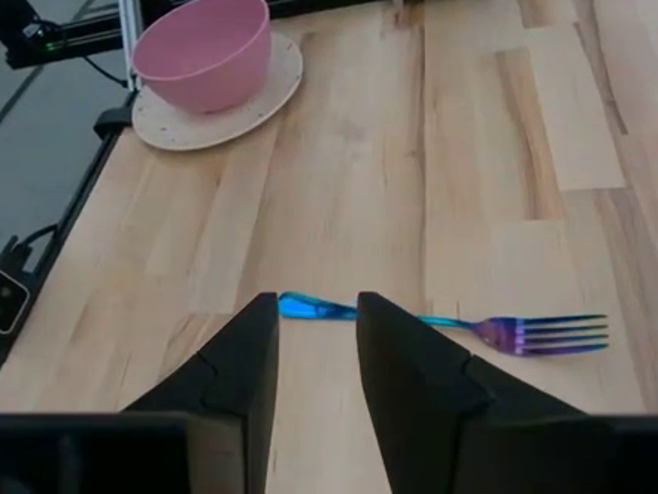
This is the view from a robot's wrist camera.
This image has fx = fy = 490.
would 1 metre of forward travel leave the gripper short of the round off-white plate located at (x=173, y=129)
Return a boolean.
False

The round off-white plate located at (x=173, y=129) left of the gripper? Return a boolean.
True

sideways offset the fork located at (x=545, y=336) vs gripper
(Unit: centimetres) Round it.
Right 15 centimetres.

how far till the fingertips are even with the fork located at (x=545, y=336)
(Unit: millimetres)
156 millimetres.

